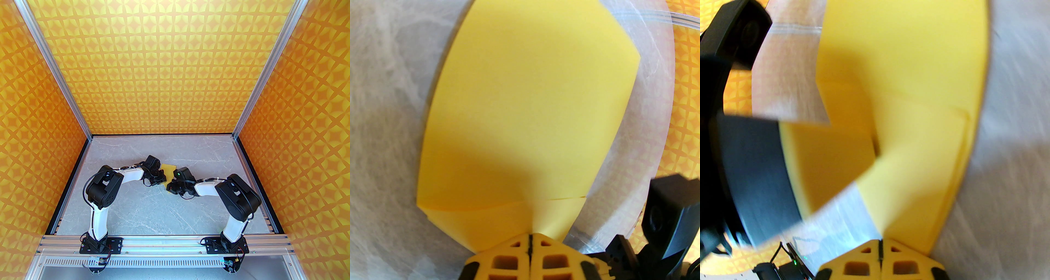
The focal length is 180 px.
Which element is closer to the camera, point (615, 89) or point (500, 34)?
point (500, 34)

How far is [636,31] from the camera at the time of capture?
4.31 inches

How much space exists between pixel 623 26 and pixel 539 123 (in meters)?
0.104

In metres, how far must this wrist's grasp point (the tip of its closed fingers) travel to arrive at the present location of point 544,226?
0.018

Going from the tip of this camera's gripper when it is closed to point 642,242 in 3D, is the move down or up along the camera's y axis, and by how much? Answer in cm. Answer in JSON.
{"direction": "down", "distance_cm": 33.8}

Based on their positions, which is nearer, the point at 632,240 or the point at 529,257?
the point at 529,257

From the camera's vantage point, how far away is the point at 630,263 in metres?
0.105

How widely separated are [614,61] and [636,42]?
0.057 meters

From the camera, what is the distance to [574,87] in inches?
3.04

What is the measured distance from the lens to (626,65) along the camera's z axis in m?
0.107

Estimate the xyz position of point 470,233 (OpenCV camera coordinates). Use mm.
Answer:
(-22, 35, 66)

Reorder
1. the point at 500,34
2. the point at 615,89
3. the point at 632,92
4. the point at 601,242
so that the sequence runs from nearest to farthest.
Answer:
1. the point at 500,34
2. the point at 615,89
3. the point at 632,92
4. the point at 601,242

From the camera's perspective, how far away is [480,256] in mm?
64

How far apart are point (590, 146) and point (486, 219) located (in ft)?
0.230

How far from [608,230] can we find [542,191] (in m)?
0.202

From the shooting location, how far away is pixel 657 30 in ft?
0.515

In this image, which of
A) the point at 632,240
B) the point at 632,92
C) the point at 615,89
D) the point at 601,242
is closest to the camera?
the point at 615,89

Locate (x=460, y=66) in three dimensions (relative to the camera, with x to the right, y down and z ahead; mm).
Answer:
(-18, -22, 45)

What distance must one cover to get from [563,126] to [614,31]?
73mm

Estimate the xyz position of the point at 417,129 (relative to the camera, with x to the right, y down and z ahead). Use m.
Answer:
(-0.029, -0.005, 0.043)

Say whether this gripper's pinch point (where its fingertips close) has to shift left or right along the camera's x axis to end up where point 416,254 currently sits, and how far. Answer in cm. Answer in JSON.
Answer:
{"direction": "left", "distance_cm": 3.7}

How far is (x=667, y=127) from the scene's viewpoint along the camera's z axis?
356 millimetres

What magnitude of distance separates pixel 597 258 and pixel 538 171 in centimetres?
10.2

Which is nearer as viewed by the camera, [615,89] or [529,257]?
[529,257]

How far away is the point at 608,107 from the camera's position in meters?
0.104

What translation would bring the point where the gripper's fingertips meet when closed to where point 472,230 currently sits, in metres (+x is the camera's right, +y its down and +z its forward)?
(-0.016, -0.012, -0.026)

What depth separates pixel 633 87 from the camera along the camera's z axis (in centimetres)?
12.6
